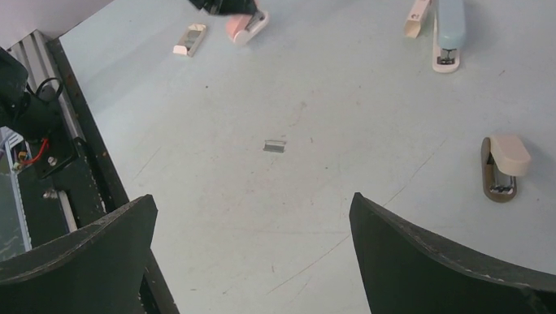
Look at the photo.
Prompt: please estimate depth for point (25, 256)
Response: About 8.0 cm from the camera.

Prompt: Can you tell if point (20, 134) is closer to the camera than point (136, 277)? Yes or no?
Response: no

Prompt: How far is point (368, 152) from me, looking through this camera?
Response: Approximately 42.0 cm.

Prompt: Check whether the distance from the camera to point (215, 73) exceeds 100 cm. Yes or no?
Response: no

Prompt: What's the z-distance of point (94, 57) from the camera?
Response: About 63.6 cm from the camera.

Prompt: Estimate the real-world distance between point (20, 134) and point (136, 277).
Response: Close to 54.3 cm.

